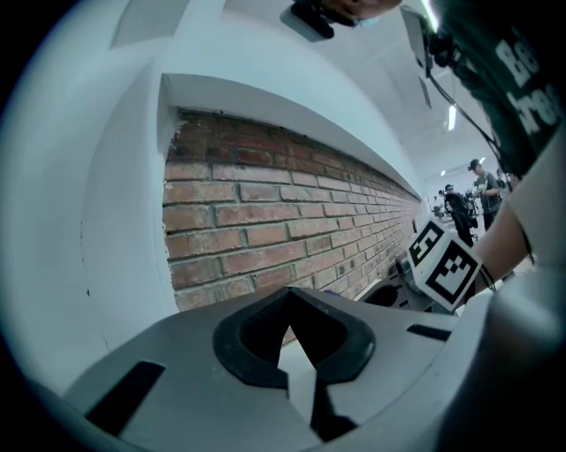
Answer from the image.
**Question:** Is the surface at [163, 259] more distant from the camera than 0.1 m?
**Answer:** yep

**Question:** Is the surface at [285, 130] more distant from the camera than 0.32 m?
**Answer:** yep

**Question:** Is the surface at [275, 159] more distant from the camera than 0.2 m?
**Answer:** yep

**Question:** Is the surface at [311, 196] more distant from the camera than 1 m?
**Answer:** nope

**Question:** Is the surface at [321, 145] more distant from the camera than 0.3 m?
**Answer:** yep

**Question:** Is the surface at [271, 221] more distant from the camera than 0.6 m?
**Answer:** nope

